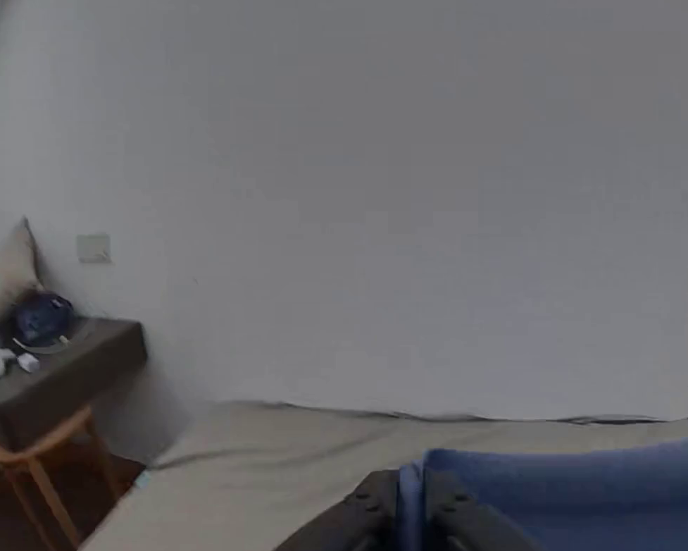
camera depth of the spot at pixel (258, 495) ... 31 inches
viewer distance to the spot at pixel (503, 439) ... 37 inches
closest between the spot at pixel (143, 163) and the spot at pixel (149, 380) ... the spot at pixel (143, 163)
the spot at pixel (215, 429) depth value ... 41 inches
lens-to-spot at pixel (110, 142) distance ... 45 inches
